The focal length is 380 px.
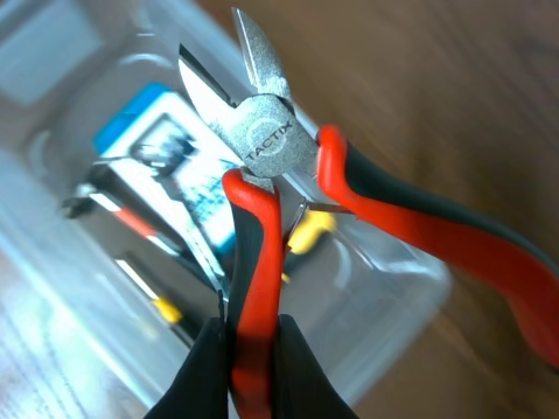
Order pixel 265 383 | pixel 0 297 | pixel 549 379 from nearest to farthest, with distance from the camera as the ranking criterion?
pixel 265 383, pixel 0 297, pixel 549 379

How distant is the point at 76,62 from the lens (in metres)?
0.314

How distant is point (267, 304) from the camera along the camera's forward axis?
0.274 feet

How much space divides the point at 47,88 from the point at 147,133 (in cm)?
10.0

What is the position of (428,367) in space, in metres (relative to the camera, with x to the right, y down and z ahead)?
(0.126, 0.134, 0.334)

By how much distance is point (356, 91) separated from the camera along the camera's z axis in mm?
347

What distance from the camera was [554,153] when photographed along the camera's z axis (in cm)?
36.3

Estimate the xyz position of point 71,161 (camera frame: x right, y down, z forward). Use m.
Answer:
(-0.181, -0.042, 0.313)

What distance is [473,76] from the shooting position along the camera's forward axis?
36.1 centimetres

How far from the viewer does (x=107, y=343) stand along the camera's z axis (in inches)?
12.01

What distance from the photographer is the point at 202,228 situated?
11.82 inches

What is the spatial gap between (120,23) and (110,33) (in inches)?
0.50

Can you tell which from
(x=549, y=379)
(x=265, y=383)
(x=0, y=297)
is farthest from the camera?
(x=549, y=379)

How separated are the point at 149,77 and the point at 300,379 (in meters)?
0.322

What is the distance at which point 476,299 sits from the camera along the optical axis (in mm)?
344

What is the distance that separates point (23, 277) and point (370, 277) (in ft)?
0.971

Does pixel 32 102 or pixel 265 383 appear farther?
pixel 32 102

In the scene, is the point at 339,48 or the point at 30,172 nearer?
the point at 30,172

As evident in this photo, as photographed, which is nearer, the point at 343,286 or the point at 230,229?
the point at 230,229

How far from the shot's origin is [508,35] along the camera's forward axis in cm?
36.8

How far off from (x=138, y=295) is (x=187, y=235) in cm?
6.9

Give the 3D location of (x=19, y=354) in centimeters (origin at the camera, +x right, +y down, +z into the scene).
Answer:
(-21.7, 12.1, 29.6)

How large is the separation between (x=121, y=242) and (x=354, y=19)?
0.289m
